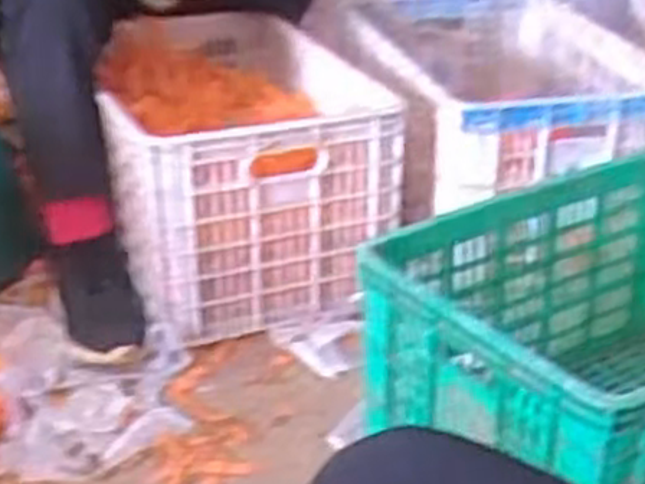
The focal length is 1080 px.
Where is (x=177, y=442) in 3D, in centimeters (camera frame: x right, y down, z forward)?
(-15.8, 22.3, 119.2)

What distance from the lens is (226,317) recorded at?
4.465 feet

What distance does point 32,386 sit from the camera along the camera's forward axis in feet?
4.22

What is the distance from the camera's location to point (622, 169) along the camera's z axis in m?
1.24

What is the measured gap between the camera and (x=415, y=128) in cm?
136.3

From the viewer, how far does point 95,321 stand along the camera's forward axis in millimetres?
1371

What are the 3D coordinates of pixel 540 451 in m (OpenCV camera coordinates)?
(0.183, 0.176, 0.886)

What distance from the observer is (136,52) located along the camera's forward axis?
1625 mm

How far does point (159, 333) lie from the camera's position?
1337 mm

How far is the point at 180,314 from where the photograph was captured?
1343 millimetres

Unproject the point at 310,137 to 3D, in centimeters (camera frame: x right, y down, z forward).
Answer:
(-1.2, -12.3, 131.7)

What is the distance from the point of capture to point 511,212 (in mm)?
1156

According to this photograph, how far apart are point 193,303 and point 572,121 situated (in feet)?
1.72

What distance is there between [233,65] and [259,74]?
0.05 m

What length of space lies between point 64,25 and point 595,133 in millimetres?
669

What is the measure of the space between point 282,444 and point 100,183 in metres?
0.52
